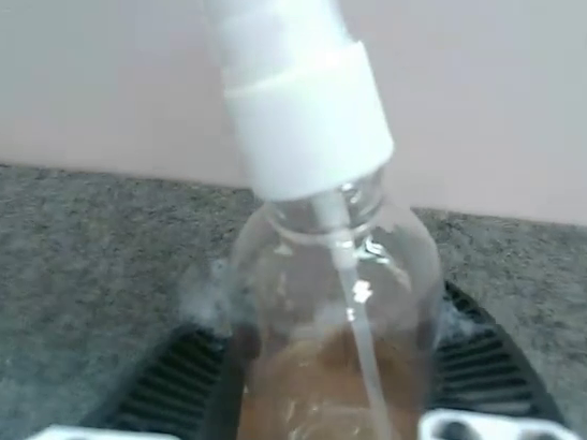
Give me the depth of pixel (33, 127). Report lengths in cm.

Approximately 26 centimetres.

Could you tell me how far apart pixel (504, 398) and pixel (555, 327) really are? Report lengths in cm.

Approximately 12 centimetres.

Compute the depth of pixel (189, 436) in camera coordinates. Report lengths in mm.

Approximately 84 millimetres.

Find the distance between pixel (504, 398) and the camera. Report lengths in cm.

Approximately 8 centimetres.

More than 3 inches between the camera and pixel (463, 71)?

Yes.

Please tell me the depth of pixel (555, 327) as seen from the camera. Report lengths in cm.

Approximately 18 centimetres.

